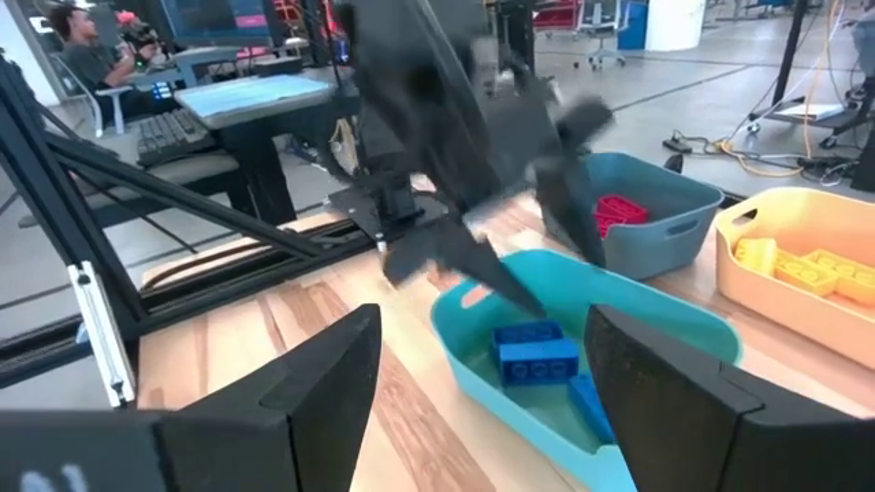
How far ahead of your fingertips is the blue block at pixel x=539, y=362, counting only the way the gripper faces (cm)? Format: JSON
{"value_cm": 21.4}

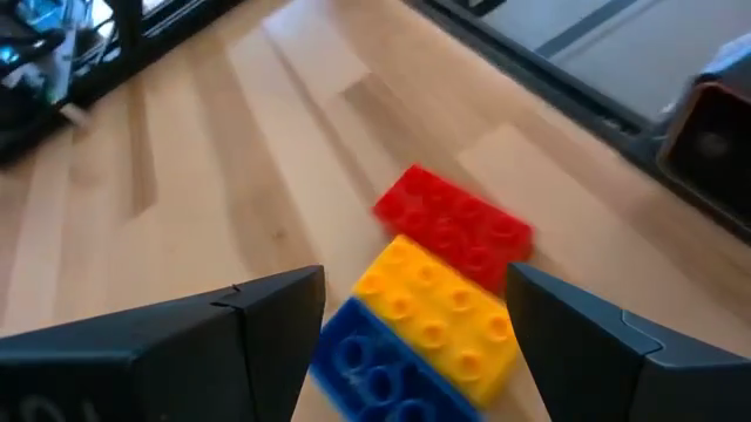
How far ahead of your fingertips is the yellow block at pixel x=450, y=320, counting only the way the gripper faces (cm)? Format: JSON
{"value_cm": 0.9}

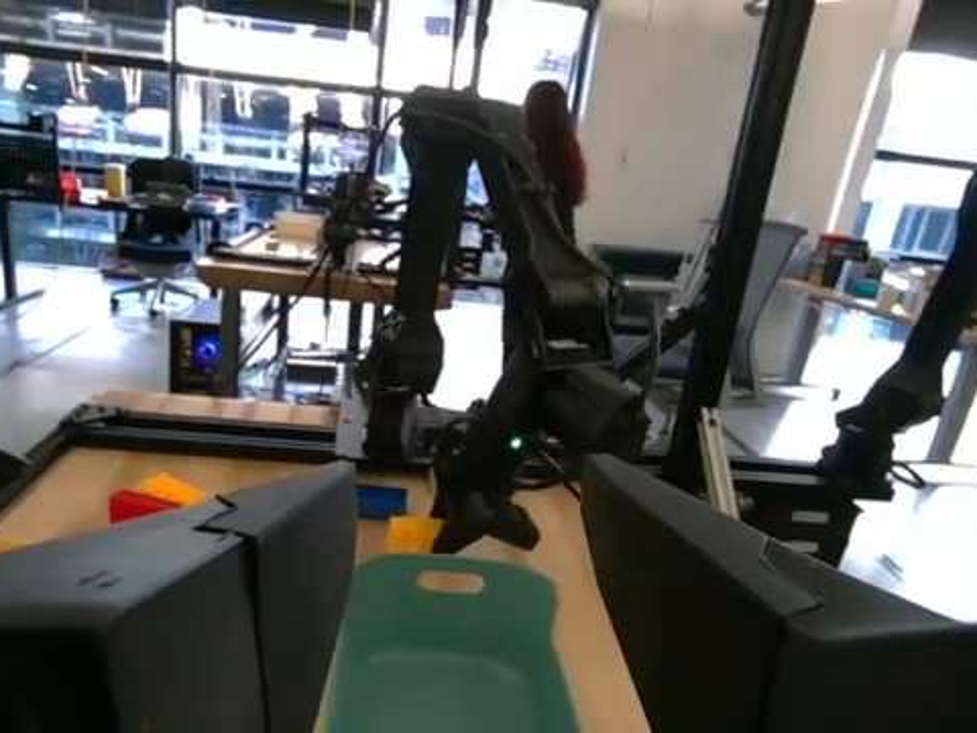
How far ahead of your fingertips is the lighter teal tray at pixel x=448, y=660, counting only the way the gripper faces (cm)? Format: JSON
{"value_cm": 27.6}

